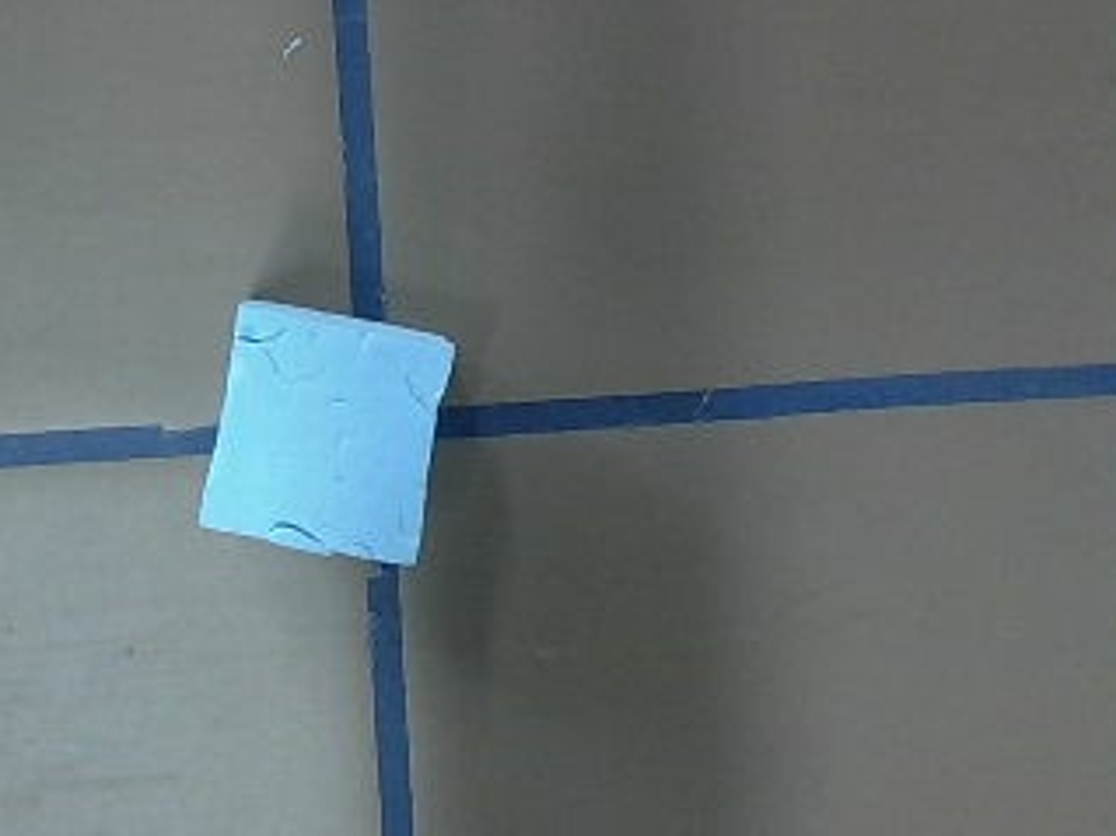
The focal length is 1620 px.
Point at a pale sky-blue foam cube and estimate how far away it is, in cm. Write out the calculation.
Position in the image: (323, 452)
Endpoints: (305, 550), (349, 320)
Size in pixels = sqrt((349 - 305)**2 + (550 - 320)**2) = 234 px
Physical size ~ 6.3 cm
Distance from the camera = focal length * physical size / size in pixels = 1620 * 6.3 / 234 = 43.6 cm
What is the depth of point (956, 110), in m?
0.485
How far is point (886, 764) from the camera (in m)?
0.509
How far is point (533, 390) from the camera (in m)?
0.491
